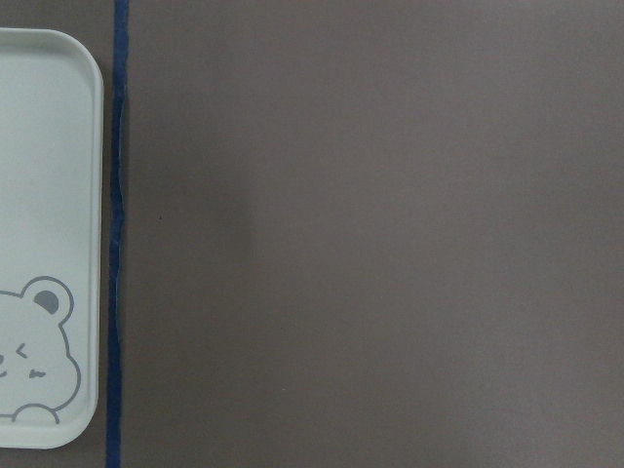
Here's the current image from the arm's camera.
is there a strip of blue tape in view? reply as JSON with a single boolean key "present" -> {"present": true}
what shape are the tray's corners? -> rounded
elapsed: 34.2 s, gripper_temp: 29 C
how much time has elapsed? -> 34.2 s have elapsed.
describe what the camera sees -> Part of a white tray with a winking cartoon bear on it sits at the left next to a strip of blue tape, with the rest of the plain grey-brown surface empty.
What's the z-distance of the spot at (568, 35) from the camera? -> roughly 0.304 meters
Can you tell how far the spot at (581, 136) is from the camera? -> roughly 0.309 meters
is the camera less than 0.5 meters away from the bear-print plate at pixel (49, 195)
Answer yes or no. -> yes
